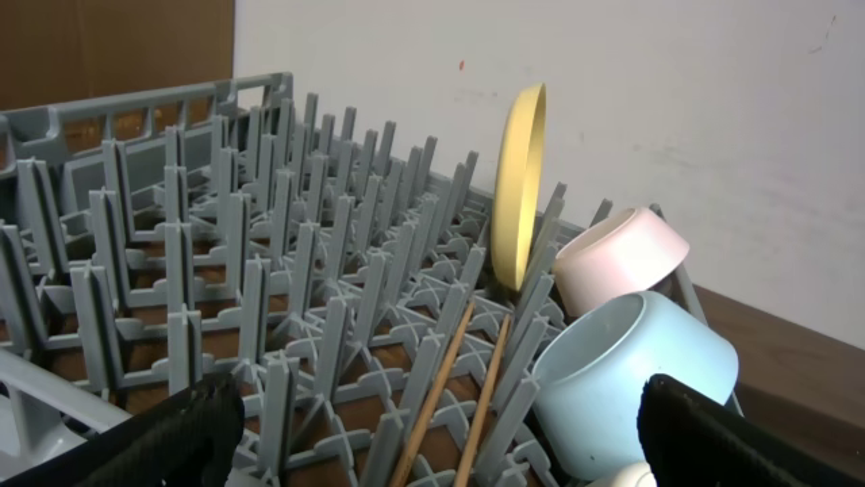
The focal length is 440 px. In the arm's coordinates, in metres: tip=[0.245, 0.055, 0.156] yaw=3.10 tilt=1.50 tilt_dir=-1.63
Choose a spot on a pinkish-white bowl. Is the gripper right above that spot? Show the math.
Pinkish-white bowl: pixel (629, 250)
Where the gripper would land: below the picture
Gap right in the picture ≈ 0.171 m
Gap up in the picture ≈ 0.226 m
Picture right, in the arm's axes = (cos(yaw), sin(yaw)) = (cos(3.10), sin(3.10)) = (-0.999, 0.042)
Picture up, in the arm's axes = (-sin(yaw), cos(yaw)) = (-0.042, -0.999)
Move = gap right × picture right + gap up × picture up = 0.171 × (-0.999, 0.042) + 0.226 × (-0.042, -0.999) = (-0.180, -0.219) m
New position = tip + move = (0.245, 0.055) + (-0.180, -0.219) = (0.065, -0.164) m
Distance to move = √((-0.180)² + (-0.219)²) = 0.283 m
Lined up (within 0.02 m)? 0.283 ≥ 0.02, so no
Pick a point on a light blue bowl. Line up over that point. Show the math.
Light blue bowl: pixel (638, 338)
Where the gripper would land: below the picture
Gap right in the picture ≈ 0.119 m
Gap up in the picture ≈ 0.101 m
Picture right, in the arm's axes = (cos(yaw), sin(yaw)) = (cos(3.10), sin(3.10)) = (-0.999, 0.042)
Picture up, in the arm's axes = (-sin(yaw), cos(yaw)) = (-0.042, -0.999)
Move = gap right × picture right + gap up × picture up = 0.119 × (-0.999, 0.042) + 0.101 × (-0.042, -0.999) = (-0.123, -0.096) m
New position = tip + move = (0.245, 0.055) + (-0.123, -0.096) = (0.122, -0.041) m
Distance to move = √((-0.123)² + (-0.096)²) = 0.156 m
Lined up before the move (within 0.02 m)? 0.156 ≥ 0.02, so no
